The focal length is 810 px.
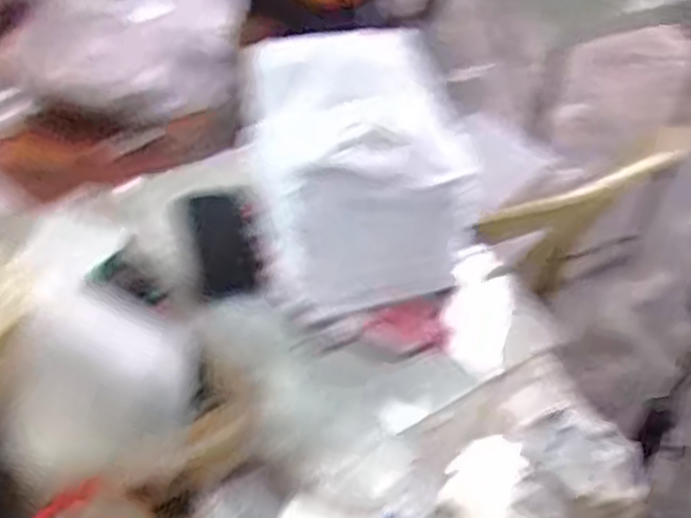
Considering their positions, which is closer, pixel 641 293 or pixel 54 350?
pixel 54 350

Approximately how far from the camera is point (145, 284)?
82.3 cm

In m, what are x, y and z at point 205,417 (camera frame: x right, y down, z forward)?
(-0.124, 0.141, 0.719)

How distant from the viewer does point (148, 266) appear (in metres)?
0.851

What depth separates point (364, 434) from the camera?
74.6 cm

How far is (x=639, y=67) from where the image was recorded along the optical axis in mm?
2612

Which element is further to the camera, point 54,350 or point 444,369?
point 444,369

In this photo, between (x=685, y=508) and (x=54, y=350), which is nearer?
(x=54, y=350)

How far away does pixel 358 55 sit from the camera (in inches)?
33.94

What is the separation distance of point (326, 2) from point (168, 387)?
1.259m

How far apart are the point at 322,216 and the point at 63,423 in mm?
289

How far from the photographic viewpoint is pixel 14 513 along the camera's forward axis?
618mm

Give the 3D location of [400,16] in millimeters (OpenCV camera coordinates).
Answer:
(195, -854, 2830)

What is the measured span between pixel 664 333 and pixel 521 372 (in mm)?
1241

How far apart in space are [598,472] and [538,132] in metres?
1.999

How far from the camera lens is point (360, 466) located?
724 millimetres

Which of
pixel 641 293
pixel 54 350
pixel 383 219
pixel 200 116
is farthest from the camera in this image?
pixel 200 116

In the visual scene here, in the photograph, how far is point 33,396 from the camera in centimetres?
65.9

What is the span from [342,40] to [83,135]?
5.064 ft

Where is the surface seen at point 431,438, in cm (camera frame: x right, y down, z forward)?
(8.0, 16.7, 74.5)

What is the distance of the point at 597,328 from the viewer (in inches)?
72.83

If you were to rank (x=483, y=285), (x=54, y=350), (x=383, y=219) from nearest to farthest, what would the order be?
(x=54, y=350) < (x=383, y=219) < (x=483, y=285)

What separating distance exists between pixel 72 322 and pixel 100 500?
0.163 meters
